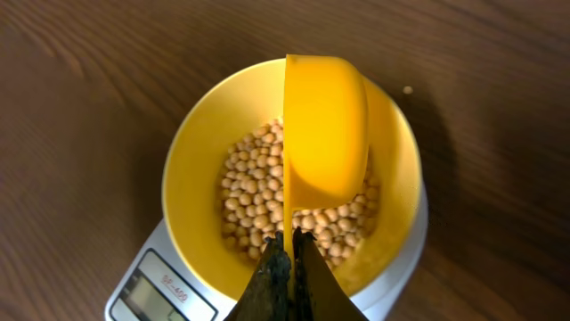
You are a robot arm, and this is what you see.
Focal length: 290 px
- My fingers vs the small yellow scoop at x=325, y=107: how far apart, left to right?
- I'd say 0.014 m to the right.
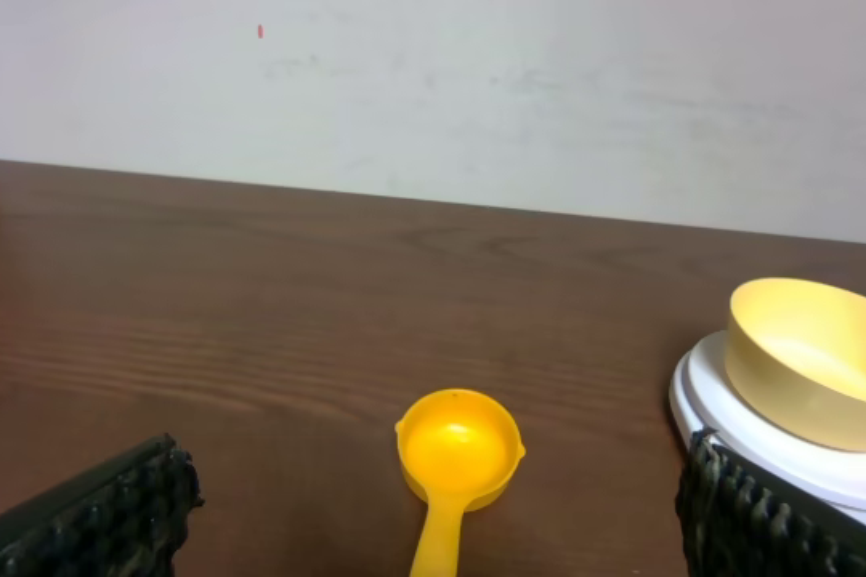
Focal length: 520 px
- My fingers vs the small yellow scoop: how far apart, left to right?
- I'd say 0.011 m to the right.
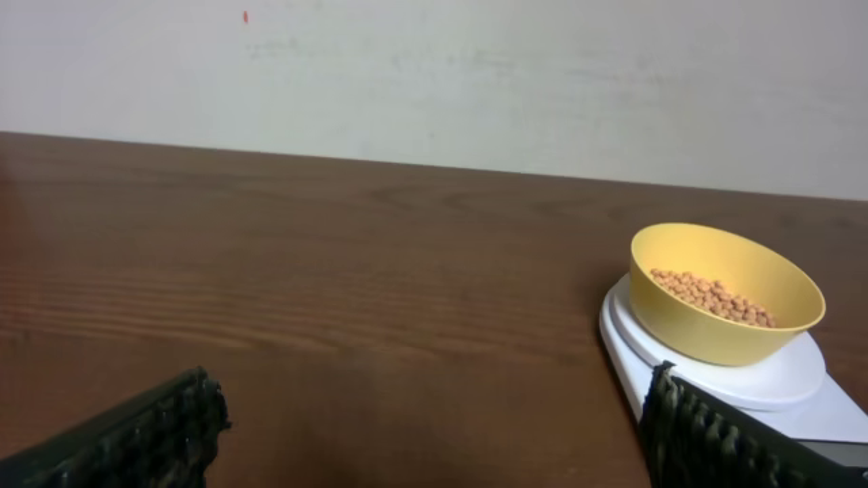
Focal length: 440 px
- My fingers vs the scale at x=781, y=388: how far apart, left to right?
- I'd say 0.216 m to the right.
